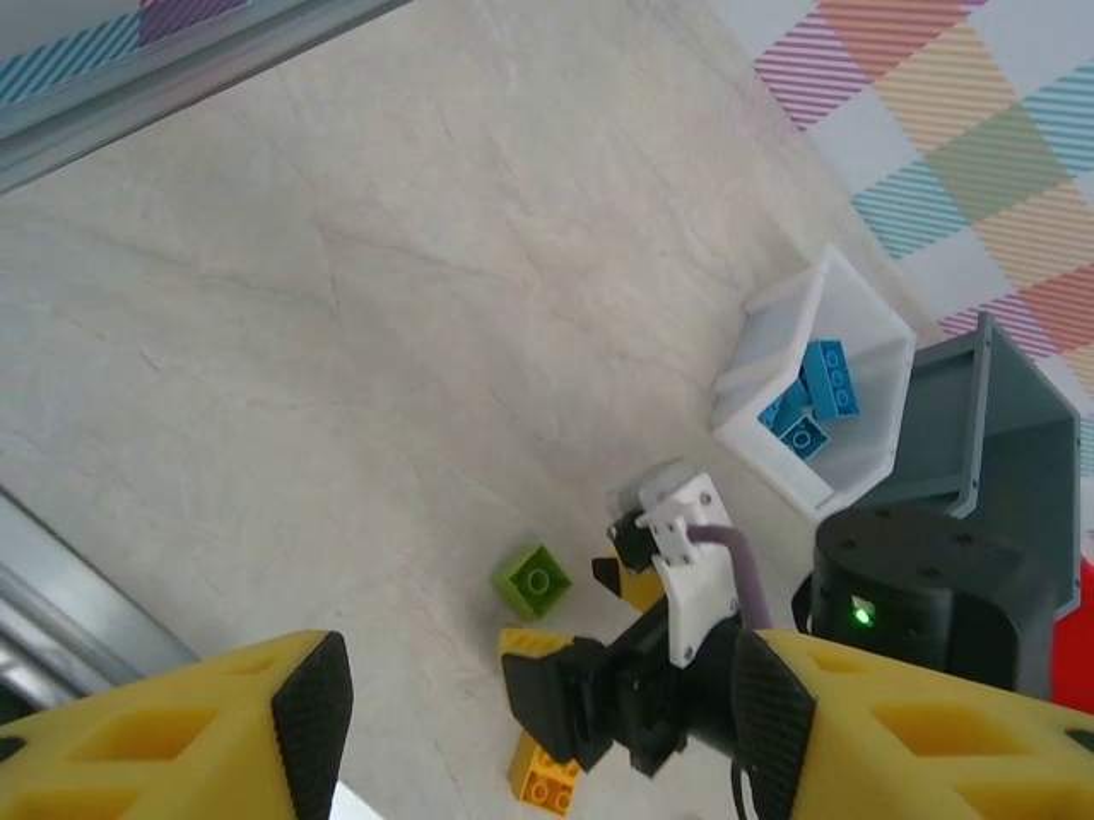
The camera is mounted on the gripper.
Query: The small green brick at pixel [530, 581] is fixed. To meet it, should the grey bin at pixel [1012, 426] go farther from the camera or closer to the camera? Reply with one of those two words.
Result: Closer
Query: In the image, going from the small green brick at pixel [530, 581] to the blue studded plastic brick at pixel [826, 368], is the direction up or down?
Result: Up
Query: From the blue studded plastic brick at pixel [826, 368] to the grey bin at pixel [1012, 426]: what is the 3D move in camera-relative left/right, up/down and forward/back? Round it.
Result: 22 cm to the right, 5 cm down, 10 cm forward
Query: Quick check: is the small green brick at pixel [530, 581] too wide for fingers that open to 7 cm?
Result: No
